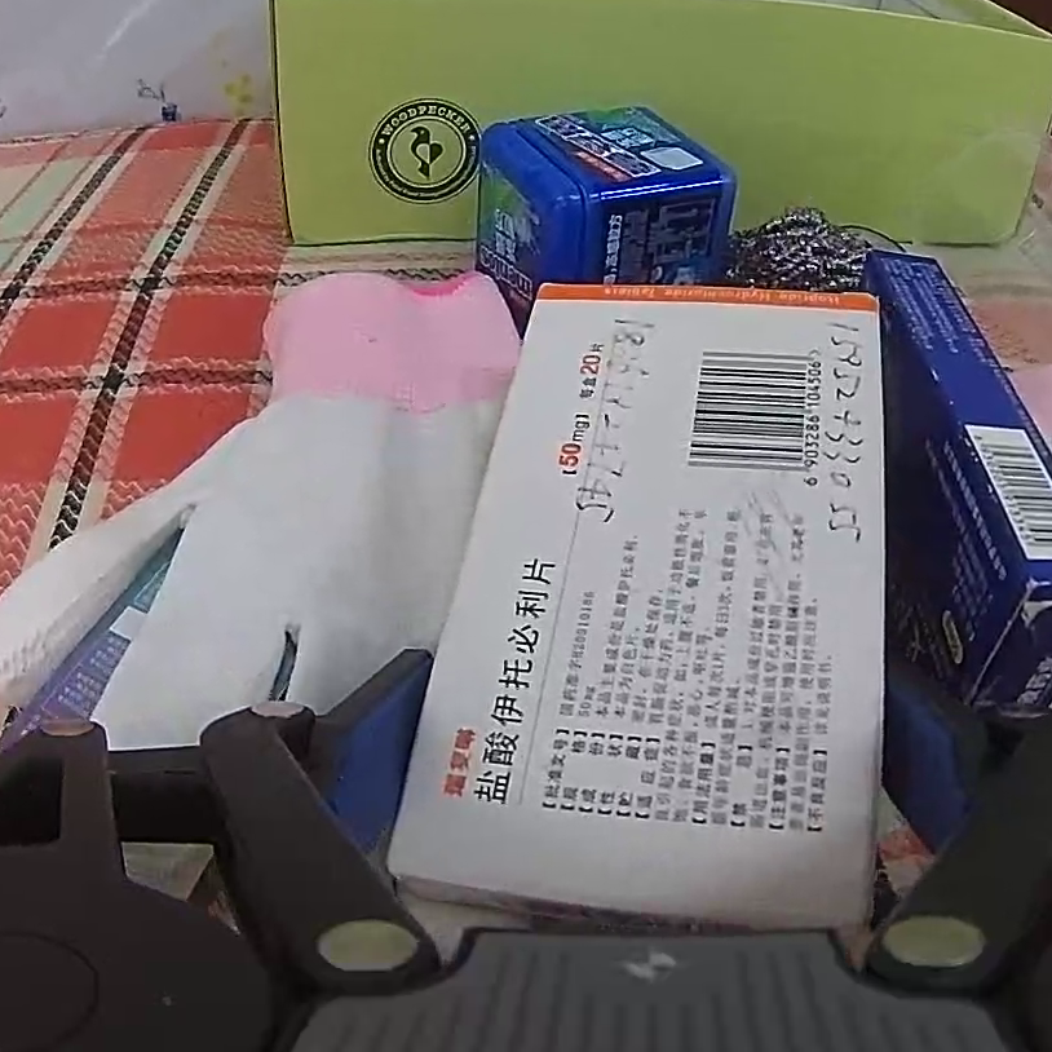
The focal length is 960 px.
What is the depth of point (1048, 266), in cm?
36.3
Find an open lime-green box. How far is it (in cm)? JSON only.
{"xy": [856, 96], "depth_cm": 30.5}
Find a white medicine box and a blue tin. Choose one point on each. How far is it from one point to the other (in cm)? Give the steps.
White medicine box: pixel (675, 591), depth ≈ 13.7 cm
Blue tin: pixel (610, 203), depth ≈ 23.6 cm
Difference in the image plane ≈ 8.1 cm
Depth difference = 23.6 - 13.7 = 9.9 cm
Total distance = √(difference in the image plane² + depth difference²) = √(8.1² + 9.9²) = 12.8 cm
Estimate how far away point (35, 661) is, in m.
0.145
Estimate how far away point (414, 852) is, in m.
0.118
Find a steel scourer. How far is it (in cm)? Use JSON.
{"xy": [791, 248], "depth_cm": 25.6}
